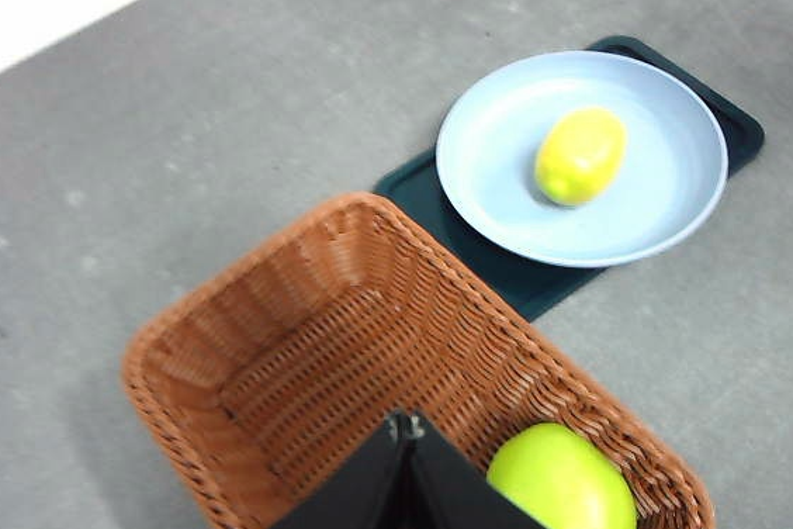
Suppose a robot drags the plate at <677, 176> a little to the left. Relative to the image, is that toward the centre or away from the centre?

toward the centre

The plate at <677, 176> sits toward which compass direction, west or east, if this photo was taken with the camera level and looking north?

east

